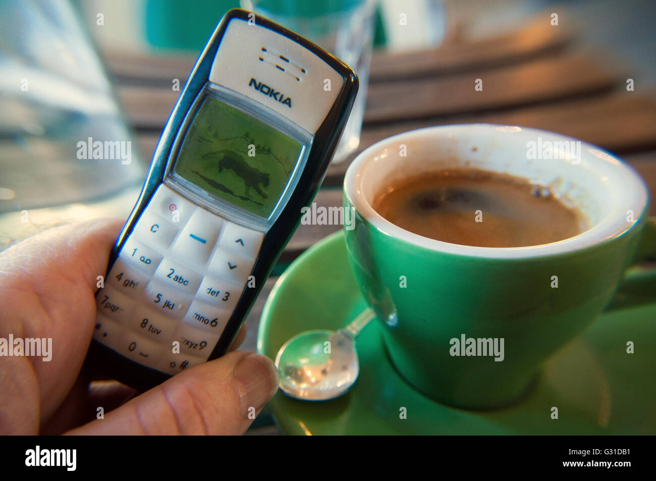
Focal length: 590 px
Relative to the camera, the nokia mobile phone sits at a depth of 16.6 centimeters.
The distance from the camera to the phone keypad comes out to 16.0 centimeters.
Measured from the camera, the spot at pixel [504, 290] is 14.3 centimeters away.
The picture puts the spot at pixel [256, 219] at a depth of 16.5 centimeters.
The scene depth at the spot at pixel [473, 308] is 14.8 centimeters.
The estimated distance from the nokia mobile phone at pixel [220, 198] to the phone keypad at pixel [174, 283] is 2.7 centimeters.
